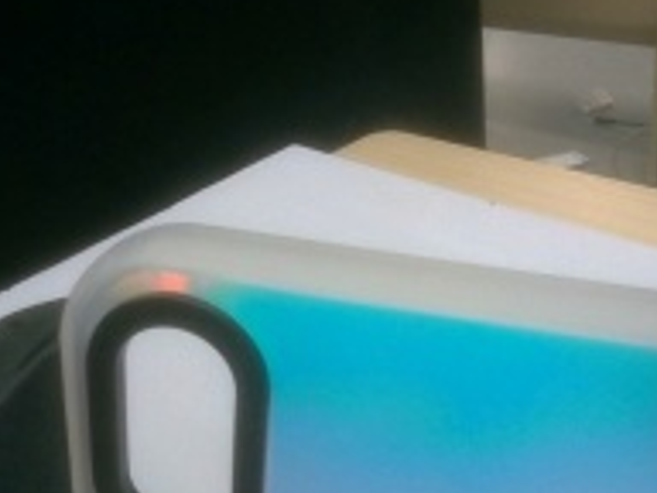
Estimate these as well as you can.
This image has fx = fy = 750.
Operator: From this vantage point, how far off is the spot at [306, 231]? [m] Roughly is fine. Just the number.
Robot: 0.5
Operator: Given 0.6 meters, is the spot at [29, 302] nearer the camera than that? (yes/no)
Robot: yes
Operator: From where the camera is, is the spot at [207, 1] the more distant one compared to the spot at [603, 70]? (yes/no)
Robot: no
Operator: Say which is nearer to the lens: the spot at [237, 107] or the spot at [128, 22].
Robot: spot at [128, 22]
Operator: What's the range from the camera to the spot at [272, 18]? [m] Roughly is fine. Just the number.
Robot: 1.4
